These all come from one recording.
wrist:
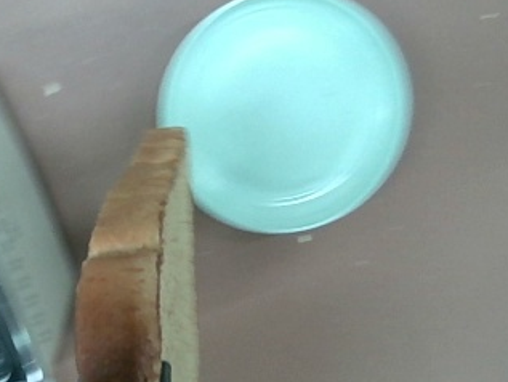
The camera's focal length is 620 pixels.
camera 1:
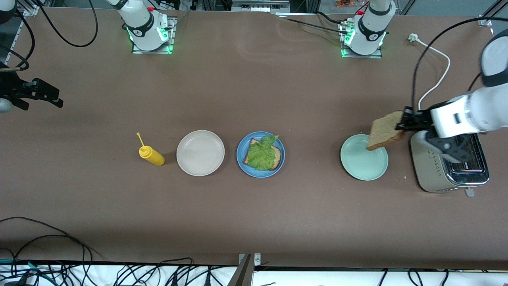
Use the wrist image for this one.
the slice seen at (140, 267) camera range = 0.139 metres
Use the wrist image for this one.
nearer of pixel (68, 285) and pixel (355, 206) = Pixel (68, 285)
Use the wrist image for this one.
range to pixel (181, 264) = 0.192 metres
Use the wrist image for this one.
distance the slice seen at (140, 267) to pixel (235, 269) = 0.421 metres
